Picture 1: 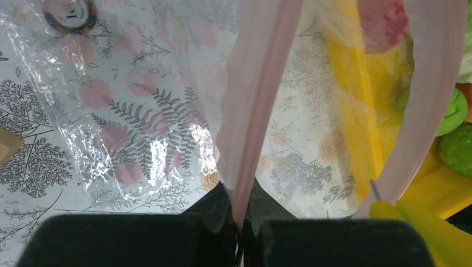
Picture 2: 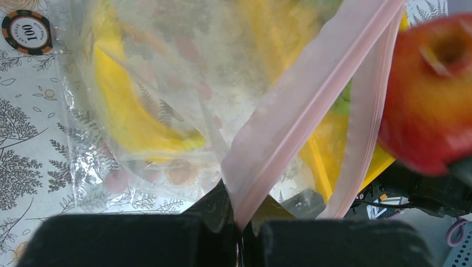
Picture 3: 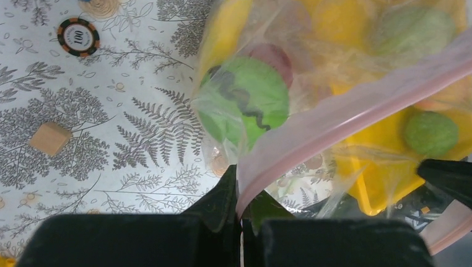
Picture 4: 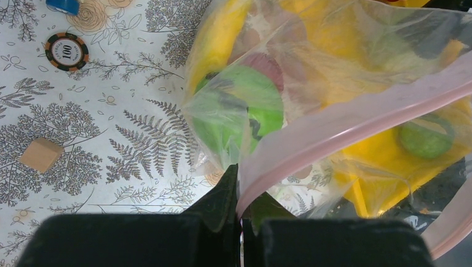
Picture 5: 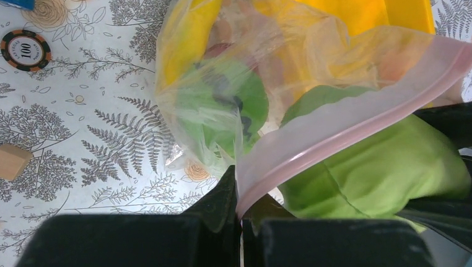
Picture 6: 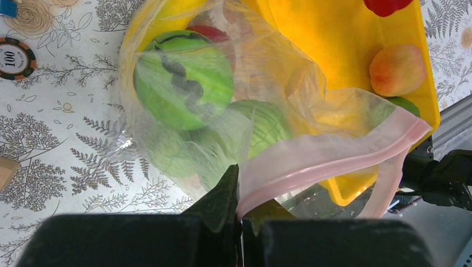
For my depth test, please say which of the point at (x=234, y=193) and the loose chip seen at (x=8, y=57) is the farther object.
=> the loose chip seen at (x=8, y=57)
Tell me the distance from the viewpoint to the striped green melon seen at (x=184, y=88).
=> 22.0 cm
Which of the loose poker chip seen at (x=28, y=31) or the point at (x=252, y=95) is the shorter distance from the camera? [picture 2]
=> the loose poker chip seen at (x=28, y=31)
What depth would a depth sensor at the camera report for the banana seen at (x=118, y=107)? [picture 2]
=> 29.3 cm
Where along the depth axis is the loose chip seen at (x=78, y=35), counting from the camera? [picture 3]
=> 28.9 cm
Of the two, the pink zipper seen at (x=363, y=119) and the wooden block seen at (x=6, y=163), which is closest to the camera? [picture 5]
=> the pink zipper
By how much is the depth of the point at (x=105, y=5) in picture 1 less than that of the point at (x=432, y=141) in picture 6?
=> 31.2 cm
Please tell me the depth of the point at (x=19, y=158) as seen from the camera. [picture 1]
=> 23.8 cm
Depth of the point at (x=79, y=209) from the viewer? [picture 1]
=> 26.2 cm
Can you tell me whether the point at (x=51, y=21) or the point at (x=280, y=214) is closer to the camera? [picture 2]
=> the point at (x=280, y=214)
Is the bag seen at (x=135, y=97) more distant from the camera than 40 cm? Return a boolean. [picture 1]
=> false
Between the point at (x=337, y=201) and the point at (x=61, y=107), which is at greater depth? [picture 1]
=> the point at (x=337, y=201)
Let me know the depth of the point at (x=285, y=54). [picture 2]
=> 38.1 cm
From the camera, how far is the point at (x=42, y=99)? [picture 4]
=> 28.8 cm
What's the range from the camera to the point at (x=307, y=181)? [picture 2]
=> 43.0 cm
